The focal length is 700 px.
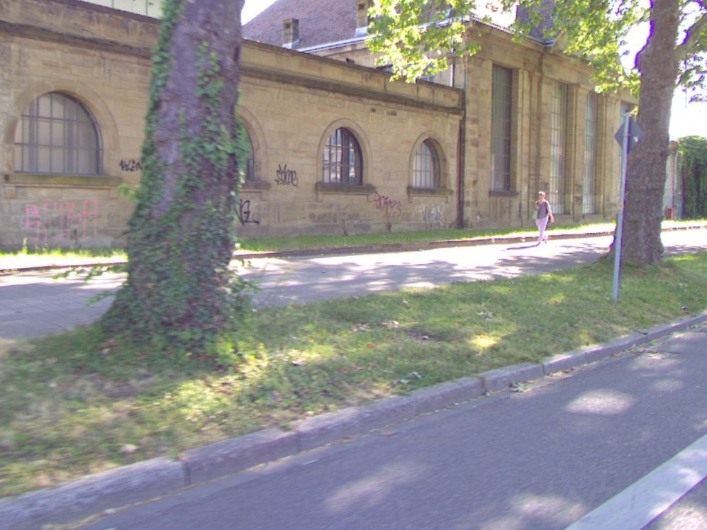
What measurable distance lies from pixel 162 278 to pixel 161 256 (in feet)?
0.60

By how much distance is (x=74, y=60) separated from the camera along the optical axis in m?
14.8

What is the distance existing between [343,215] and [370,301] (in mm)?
13310

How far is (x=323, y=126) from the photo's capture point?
21848 mm

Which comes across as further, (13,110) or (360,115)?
(360,115)

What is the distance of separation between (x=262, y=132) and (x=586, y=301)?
36.2 ft

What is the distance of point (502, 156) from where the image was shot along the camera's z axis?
1252 inches

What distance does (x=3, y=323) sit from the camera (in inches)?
264

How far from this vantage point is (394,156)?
2500 centimetres

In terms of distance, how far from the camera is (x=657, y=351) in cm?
950

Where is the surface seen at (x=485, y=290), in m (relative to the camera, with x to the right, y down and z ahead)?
(1.98, 0.36, 11.54)

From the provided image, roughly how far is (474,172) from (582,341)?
2079 centimetres

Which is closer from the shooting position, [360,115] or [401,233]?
[401,233]

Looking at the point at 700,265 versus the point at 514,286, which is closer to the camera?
the point at 514,286

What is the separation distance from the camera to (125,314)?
5714 mm

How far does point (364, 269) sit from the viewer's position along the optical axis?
13.5 meters

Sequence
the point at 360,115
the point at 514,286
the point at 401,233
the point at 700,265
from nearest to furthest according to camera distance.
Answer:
the point at 514,286 → the point at 700,265 → the point at 401,233 → the point at 360,115

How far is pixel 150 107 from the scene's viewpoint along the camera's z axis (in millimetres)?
5705

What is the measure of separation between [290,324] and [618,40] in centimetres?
2258

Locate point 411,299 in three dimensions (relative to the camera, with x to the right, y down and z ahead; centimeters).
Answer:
(77, 45, 1011)

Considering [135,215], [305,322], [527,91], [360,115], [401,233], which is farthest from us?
[527,91]

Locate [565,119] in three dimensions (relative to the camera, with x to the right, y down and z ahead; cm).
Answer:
(1016, -691, 3658)

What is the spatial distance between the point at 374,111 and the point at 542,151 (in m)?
12.6
